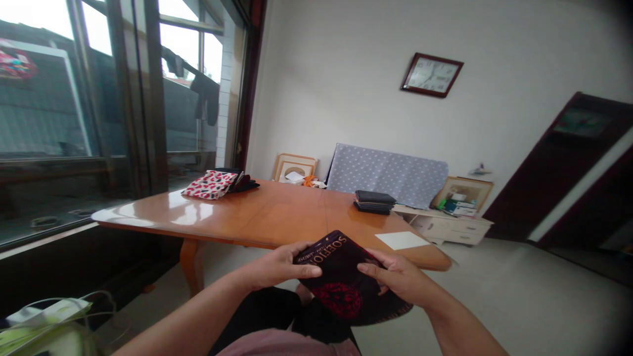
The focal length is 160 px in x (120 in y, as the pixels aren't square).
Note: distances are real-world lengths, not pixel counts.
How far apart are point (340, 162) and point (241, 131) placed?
1071 millimetres

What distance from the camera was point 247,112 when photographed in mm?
1500

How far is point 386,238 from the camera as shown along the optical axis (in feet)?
2.042

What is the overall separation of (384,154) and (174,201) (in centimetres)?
284.0

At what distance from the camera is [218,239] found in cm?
49.7

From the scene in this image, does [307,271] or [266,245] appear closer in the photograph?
[307,271]

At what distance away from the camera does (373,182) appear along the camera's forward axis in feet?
5.970

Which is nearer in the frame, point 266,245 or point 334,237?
point 334,237

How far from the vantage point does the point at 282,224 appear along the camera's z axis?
1.943ft

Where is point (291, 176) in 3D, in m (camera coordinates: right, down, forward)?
(-0.310, -0.101, 1.872)

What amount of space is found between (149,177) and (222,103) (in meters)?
1.120

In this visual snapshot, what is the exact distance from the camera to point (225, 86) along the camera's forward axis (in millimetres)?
1414

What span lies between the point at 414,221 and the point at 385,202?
1.331 metres

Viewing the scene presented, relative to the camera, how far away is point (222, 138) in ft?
5.332

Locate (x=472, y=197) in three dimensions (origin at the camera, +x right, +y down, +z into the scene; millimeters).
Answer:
(2184, 283, 2234)

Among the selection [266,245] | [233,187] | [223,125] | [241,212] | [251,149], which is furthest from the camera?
[251,149]

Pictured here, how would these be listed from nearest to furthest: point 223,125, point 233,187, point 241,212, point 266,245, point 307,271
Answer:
1. point 307,271
2. point 266,245
3. point 241,212
4. point 233,187
5. point 223,125

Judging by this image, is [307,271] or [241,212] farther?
[241,212]

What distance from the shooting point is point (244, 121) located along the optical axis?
1516 mm

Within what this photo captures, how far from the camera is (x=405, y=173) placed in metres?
1.777

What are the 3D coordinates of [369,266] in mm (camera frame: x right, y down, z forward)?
(91, 197, 280)

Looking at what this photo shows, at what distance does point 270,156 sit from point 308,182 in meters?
0.672

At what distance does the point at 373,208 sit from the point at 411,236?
0.260 m
